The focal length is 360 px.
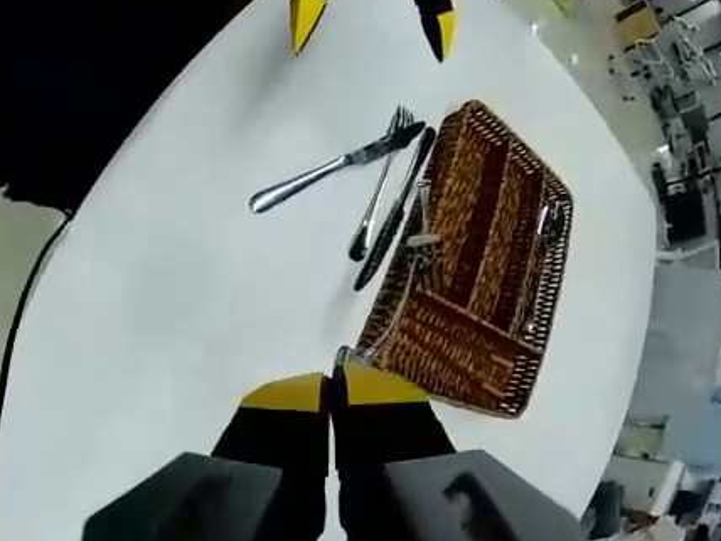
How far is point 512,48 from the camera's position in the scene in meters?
0.55

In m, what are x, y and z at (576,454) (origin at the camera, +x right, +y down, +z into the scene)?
(0.475, 0.424, 0.600)

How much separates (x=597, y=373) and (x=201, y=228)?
2.553ft

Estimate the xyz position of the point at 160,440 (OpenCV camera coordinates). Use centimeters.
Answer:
(-18.5, 17.6, 27.9)

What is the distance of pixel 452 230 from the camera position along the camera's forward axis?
0.43 m

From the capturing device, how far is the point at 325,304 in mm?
360

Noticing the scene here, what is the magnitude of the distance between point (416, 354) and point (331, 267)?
5.63 inches

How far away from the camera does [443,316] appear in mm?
405

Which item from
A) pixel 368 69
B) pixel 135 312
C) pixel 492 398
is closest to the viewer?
pixel 135 312

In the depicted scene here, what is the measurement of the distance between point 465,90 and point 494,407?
1.496 ft

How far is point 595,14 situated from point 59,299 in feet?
17.67

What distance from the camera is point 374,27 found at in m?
0.40

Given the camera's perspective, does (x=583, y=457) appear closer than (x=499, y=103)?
No

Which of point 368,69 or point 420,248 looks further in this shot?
point 368,69

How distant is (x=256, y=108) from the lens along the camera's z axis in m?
0.33

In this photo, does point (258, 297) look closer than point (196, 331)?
No

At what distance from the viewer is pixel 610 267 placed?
0.66 m

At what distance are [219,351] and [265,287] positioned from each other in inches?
3.02

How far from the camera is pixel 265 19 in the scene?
13.10 inches

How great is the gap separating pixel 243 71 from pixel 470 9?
461 millimetres

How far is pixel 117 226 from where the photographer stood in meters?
0.27

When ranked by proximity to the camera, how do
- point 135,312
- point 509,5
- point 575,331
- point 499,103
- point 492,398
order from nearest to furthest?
point 135,312 → point 492,398 → point 499,103 → point 575,331 → point 509,5

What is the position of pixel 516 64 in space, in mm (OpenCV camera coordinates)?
(305, -368, 540)
